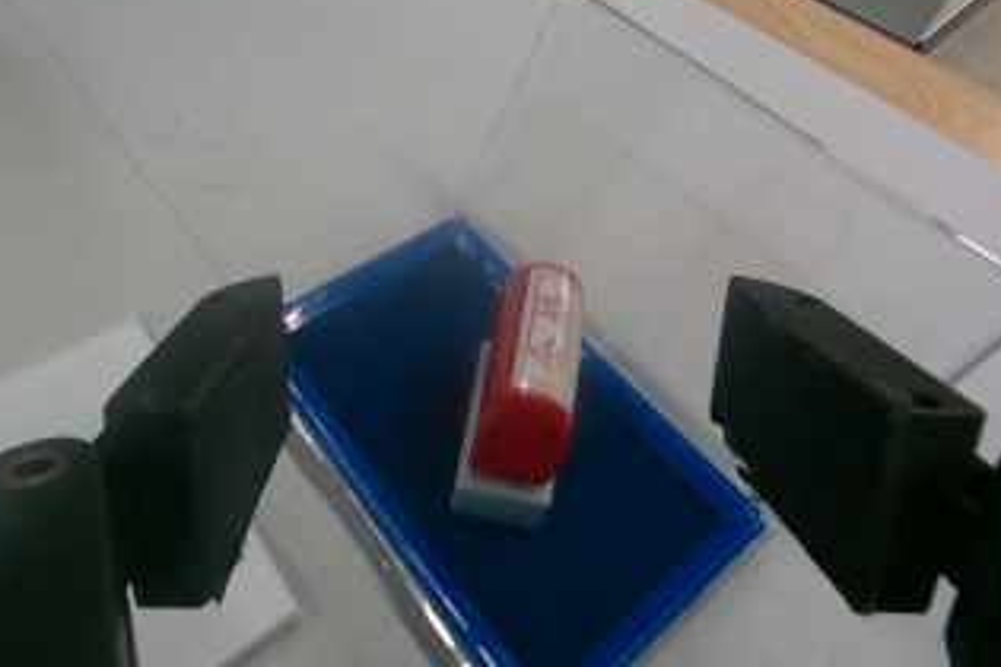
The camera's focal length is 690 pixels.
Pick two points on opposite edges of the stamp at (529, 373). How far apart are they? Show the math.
True size ≈ 6.3 cm
Edge pixels: (501, 518), (550, 266)
Size in pixels = √((550 - 501)² + (518 - 266)²) = 257 px
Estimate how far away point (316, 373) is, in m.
0.20
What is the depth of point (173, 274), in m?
0.23
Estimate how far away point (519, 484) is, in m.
0.16
